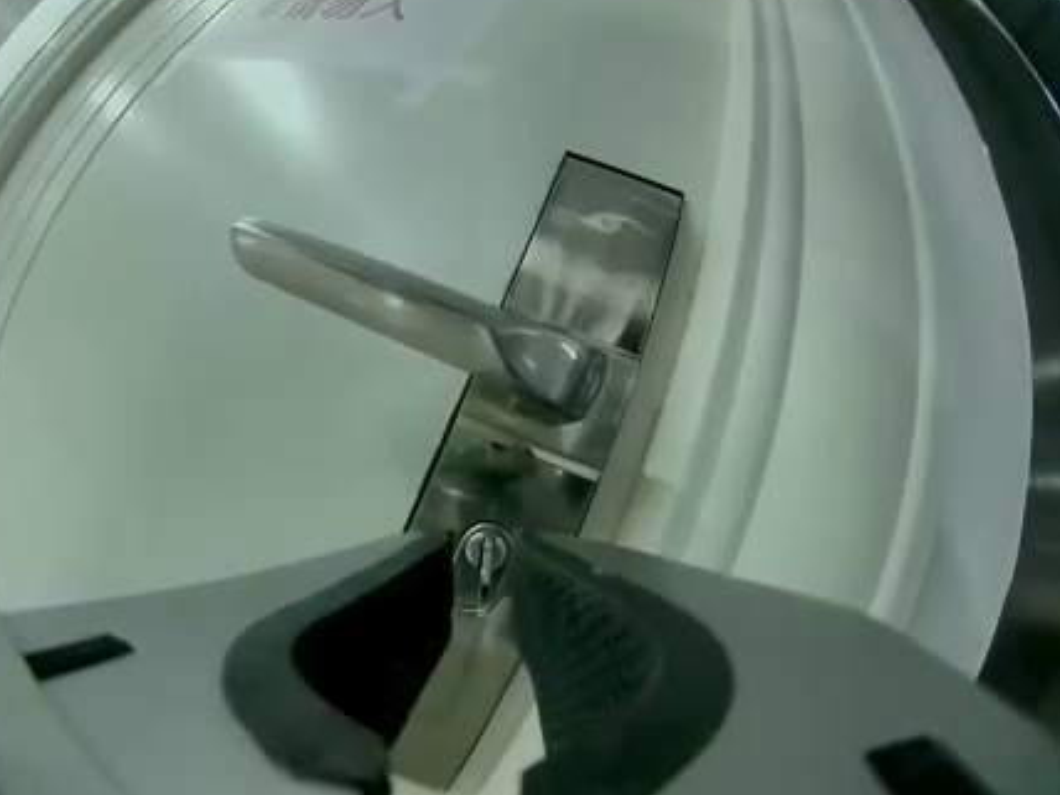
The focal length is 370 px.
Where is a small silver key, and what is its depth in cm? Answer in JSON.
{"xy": [481, 568], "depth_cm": 14.4}
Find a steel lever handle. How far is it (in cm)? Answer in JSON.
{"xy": [407, 318], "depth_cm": 10.6}
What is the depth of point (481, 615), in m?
0.136
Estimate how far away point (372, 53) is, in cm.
22.9
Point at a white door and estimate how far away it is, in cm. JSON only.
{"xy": [137, 370], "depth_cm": 18.2}
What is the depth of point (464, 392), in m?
0.169
